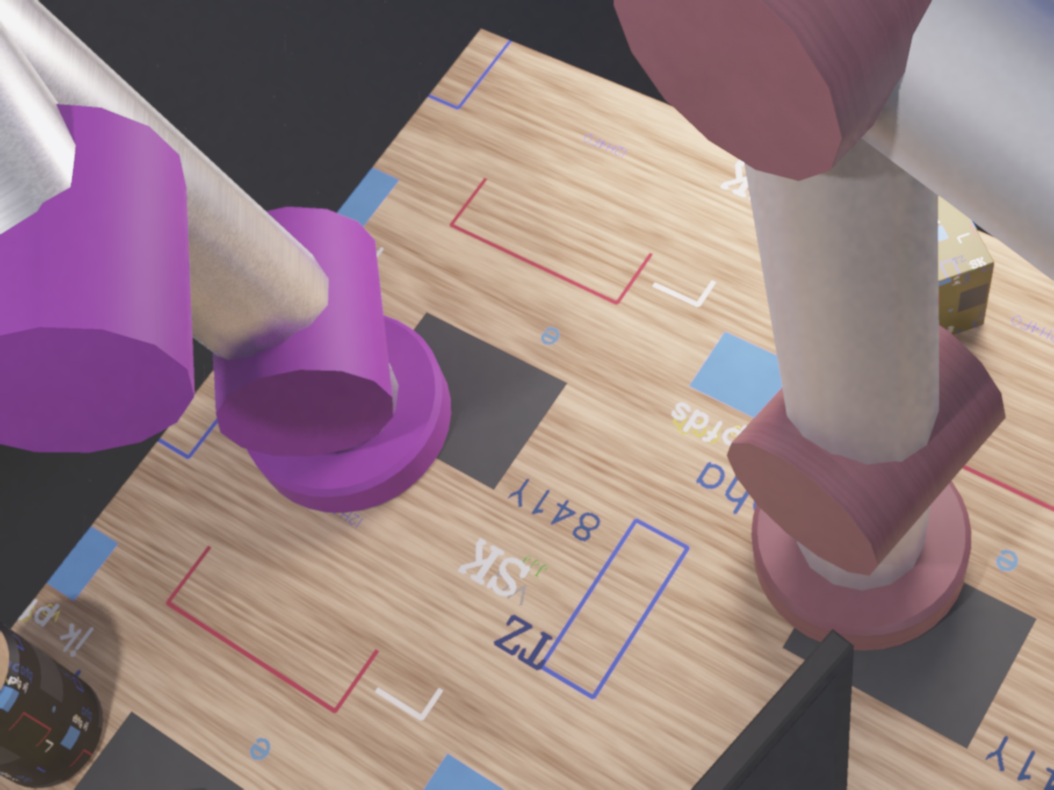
I want the one farther from the camera, the spot at pixel [663, 427] or the spot at pixel [440, 74].
Answer:
spot at pixel [440, 74]
Depth of the spot at pixel [969, 519] minus depth of the spot at pixel [847, 357] (centimeters)?
Answer:
24.7
Compute the depth of the spot at pixel [371, 398] in camera coordinates. In centimeters, please.
Answer:
93.2
Less than 190 cm from the camera: is that where the spot at pixel [587, 596] is?
Answer:
yes
Give the depth of the spot at pixel [245, 182] relative to the camera. In centimeters, please.
Answer:
233.2
Could you tell me how far apart the spot at pixel [371, 398] and the spot at pixel [663, 427] really are (centimeters)?
Answer:
21.2
